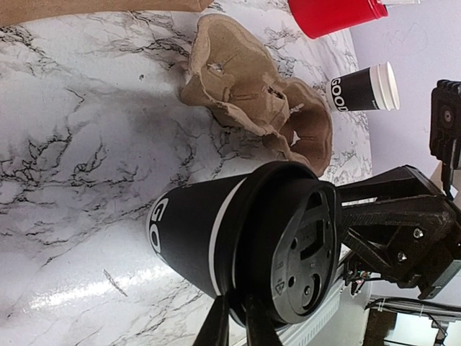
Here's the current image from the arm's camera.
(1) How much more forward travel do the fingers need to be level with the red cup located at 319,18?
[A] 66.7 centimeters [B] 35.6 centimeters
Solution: B
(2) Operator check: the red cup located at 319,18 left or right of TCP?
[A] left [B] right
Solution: B
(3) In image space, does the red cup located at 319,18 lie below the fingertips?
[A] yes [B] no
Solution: B
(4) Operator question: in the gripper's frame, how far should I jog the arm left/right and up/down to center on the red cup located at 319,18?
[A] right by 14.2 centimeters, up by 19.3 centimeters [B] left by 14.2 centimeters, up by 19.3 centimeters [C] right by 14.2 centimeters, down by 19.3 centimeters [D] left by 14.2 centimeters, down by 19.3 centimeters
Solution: A
